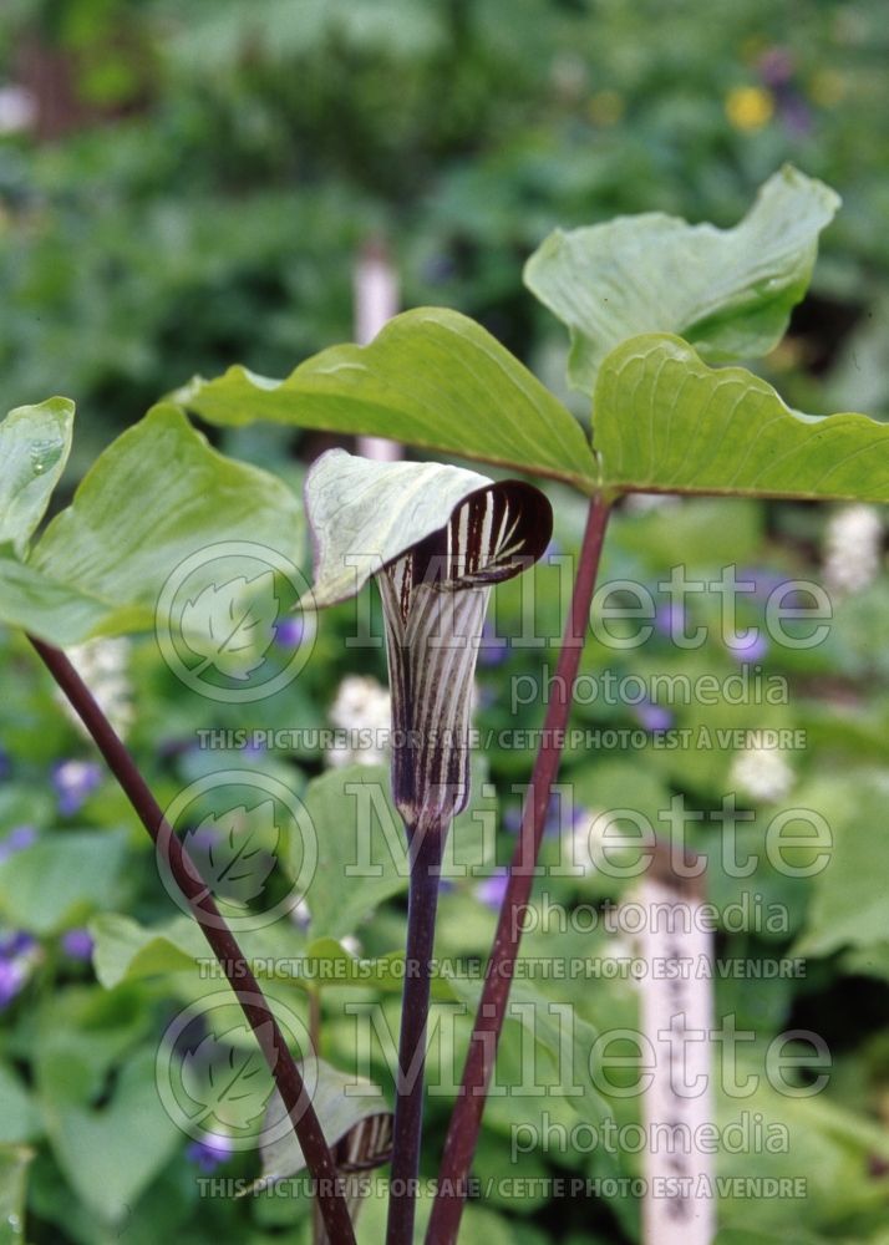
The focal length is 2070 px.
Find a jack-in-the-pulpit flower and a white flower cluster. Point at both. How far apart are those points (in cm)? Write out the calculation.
Jack-in-the-pulpit flower: pixel (422, 595), depth ~ 50.7 cm
White flower cluster: pixel (103, 680), depth ~ 94.2 cm
Offset in the image plane ~ 15.3 cm
Depth offset = 94.2 - 50.7 = 43.5 cm
Straight-line distance = sqrt(offset in the image plane**2 + depth offset**2) = sqrt(15.3**2 + 43.5**2) = 46.1 cm
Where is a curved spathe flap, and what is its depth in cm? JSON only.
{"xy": [418, 524], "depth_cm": 45.9}
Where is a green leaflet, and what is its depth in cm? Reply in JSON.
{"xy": [418, 397], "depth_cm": 57.6}
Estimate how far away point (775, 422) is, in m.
0.535
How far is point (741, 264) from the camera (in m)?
0.635
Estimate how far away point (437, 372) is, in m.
0.564
